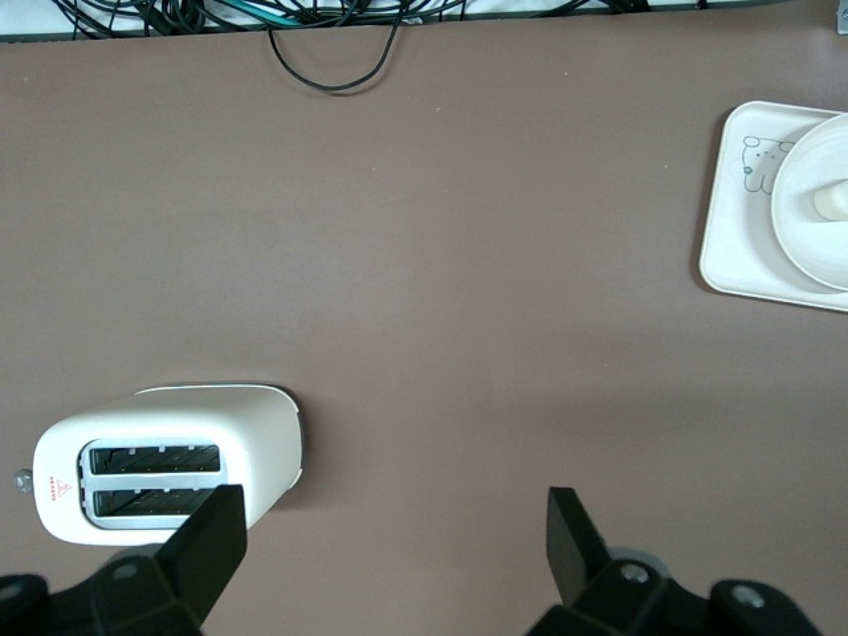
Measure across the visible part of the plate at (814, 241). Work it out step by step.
Actual size: about 16.1 cm
Edge pixels: (809, 133), (809, 276)
Size in pixels = 276 - 133 = 143 px
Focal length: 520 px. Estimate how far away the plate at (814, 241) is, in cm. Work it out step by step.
Depth = focal length * actual size / size in pixels = 520 * 16.1 / 143 = 58.5 cm
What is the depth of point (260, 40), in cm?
61.4
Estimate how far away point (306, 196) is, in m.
0.619
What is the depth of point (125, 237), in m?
0.631
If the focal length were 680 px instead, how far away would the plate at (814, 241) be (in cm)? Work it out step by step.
Depth = focal length * actual size / size in pixels = 680 * 16.1 / 143 = 76.6 cm
